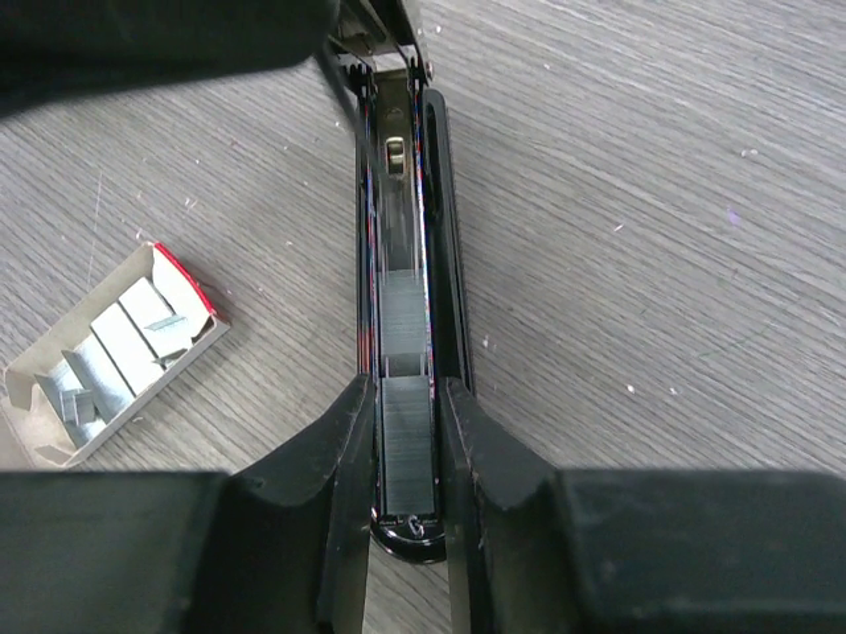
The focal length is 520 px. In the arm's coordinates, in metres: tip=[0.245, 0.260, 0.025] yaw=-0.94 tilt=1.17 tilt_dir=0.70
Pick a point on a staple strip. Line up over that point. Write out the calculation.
Staple strip: pixel (407, 443)
Spot straight below the gripper: (408, 385)
Error right in the picture ≈ 0.003 m
Error up in the picture ≈ -0.017 m
Picture right, in the arm's axes = (cos(yaw), sin(yaw)) = (cos(-0.94), sin(-0.94)) = (0.590, -0.808)
Picture up, in the arm's axes = (-sin(yaw), cos(yaw)) = (0.808, 0.590)
Move = error right · picture right + error up · picture up = 0.003 · (0.590, -0.808) + (-0.017) · (0.808, 0.590) = (-0.012, -0.012) m
Target = tip + move = (0.245, 0.260) + (-0.012, -0.012) = (0.233, 0.248) m
Distance to move = √((-0.012)² + (-0.012)²) = 0.017 m
Lined up already (within 0.02 m)? 0.017 < 0.02, so yes
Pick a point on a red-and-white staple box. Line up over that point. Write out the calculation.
Red-and-white staple box: pixel (113, 350)
Spot straight below the gripper: (408, 385)
Error right in the picture ≈ -0.104 m
Error up in the picture ≈ 0.017 m
Picture right, in the arm's axes = (cos(yaw), sin(yaw)) = (cos(-0.94), sin(-0.94)) = (0.590, -0.808)
Picture up, in the arm's axes = (-sin(yaw), cos(yaw)) = (0.808, 0.590)
Move = error right · picture right + error up · picture up = -0.104 · (0.590, -0.808) + 0.017 · (0.808, 0.590) = (-0.048, 0.094) m
Target = tip + move = (0.245, 0.260) + (-0.048, 0.094) = (0.197, 0.354) m
Distance to move = √((-0.048)² + 0.094²) = 0.106 m
Lined up already (within 0.02 m)? 0.106 ≥ 0.02, so no
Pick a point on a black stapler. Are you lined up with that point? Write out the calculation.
Black stapler: pixel (405, 197)
Spot straight below the gripper: (408, 385)
Error right in the picture ≈ 0.002 m
Error up in the picture ≈ 0.049 m
Picture right, in the arm's axes = (cos(yaw), sin(yaw)) = (cos(-0.94), sin(-0.94)) = (0.590, -0.808)
Picture up, in the arm's axes = (-sin(yaw), cos(yaw)) = (0.808, 0.590)
Move = error right · picture right + error up · picture up = 0.002 · (0.590, -0.808) + 0.049 · (0.808, 0.590) = (0.041, 0.027) m
Target = tip + move = (0.245, 0.260) + (0.041, 0.027) = (0.286, 0.287) m
Distance to move = √(0.041² + 0.027²) = 0.049 m
Lined up (within 0.02 m)? 0.049 ≥ 0.02, so no
